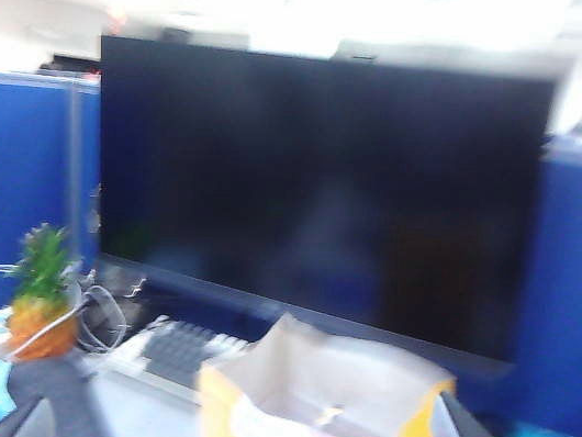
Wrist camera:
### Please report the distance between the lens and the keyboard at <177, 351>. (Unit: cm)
Around 81.3 centimetres.

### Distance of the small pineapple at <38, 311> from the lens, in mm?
Looks like 774 millimetres.

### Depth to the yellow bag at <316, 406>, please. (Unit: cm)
Roughly 41.7 centimetres.

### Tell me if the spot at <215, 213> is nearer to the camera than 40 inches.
yes

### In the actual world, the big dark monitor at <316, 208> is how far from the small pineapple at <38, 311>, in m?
Just about 0.467 metres.

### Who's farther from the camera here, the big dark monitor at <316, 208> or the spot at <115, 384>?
Probably the spot at <115, 384>.

